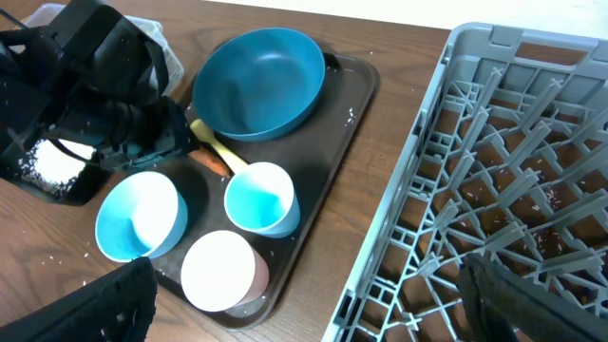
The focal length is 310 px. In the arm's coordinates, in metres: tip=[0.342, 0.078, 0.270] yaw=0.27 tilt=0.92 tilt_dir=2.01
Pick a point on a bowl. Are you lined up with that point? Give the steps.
Bowl: at (142, 217)
Going straight down, the gripper lands at: (352, 312)
Offset right in the image: about -0.298 m
Offset up in the image: about 0.130 m
Image right, in the arm's axes = (cos(yaw), sin(yaw)) = (cos(0.27), sin(0.27)) = (0.964, 0.267)
Image up, in the arm's axes = (-sin(yaw), cos(yaw)) = (-0.267, 0.964)
Move = offset right * image right + offset up * image up = -0.298 * (0.964, 0.267) + 0.130 * (-0.267, 0.964) = (-0.322, 0.046) m
New position = tip + move = (0.342, 0.078) + (-0.322, 0.046) = (0.020, 0.124) m
Length of the move = sqrt((-0.322)^2 + 0.046^2) = 0.325 m
Lined up (within 0.02 m)? 0.325 >= 0.02, so no
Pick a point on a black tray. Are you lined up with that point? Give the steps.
Black tray: at (309, 151)
Going straight down, the gripper lands at: (352, 312)
Offset right in the image: about -0.051 m
Offset up in the image: about 0.210 m
Image right, in the arm's axes = (cos(yaw), sin(yaw)) = (cos(0.27), sin(0.27)) = (0.964, 0.267)
Image up, in the arm's axes = (-sin(yaw), cos(yaw)) = (-0.267, 0.964)
Move = offset right * image right + offset up * image up = -0.051 * (0.964, 0.267) + 0.210 * (-0.267, 0.964) = (-0.105, 0.189) m
New position = tip + move = (0.342, 0.078) + (-0.105, 0.189) = (0.237, 0.267) m
Length of the move = sqrt((-0.105)^2 + 0.189^2) = 0.216 m
Lined up (within 0.02 m)? 0.216 >= 0.02, so no
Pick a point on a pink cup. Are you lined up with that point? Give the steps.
Pink cup: at (224, 267)
Going straight down, the gripper lands at: (352, 312)
Offset right in the image: about -0.122 m
Offset up in the image: about 0.041 m
Image right, in the arm's axes = (cos(yaw), sin(yaw)) = (cos(0.27), sin(0.27)) = (0.964, 0.267)
Image up, in the arm's axes = (-sin(yaw), cos(yaw)) = (-0.267, 0.964)
Move = offset right * image right + offset up * image up = -0.122 * (0.964, 0.267) + 0.041 * (-0.267, 0.964) = (-0.129, 0.007) m
New position = tip + move = (0.342, 0.078) + (-0.129, 0.007) = (0.213, 0.085) m
Length of the move = sqrt((-0.129)^2 + 0.007^2) = 0.129 m
Lined up (within 0.02 m)? 0.129 >= 0.02, so no
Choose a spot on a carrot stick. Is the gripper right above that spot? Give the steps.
Carrot stick: at (201, 155)
Going straight down, the gripper lands at: (352, 312)
Offset right in the image: about -0.210 m
Offset up in the image: about 0.215 m
Image right, in the arm's axes = (cos(yaw), sin(yaw)) = (cos(0.27), sin(0.27)) = (0.964, 0.267)
Image up, in the arm's axes = (-sin(yaw), cos(yaw)) = (-0.267, 0.964)
Move = offset right * image right + offset up * image up = -0.210 * (0.964, 0.267) + 0.215 * (-0.267, 0.964) = (-0.260, 0.151) m
New position = tip + move = (0.342, 0.078) + (-0.260, 0.151) = (0.082, 0.229) m
Length of the move = sqrt((-0.260)^2 + 0.151^2) = 0.301 m
Lined up (within 0.02 m)? 0.301 >= 0.02, so no
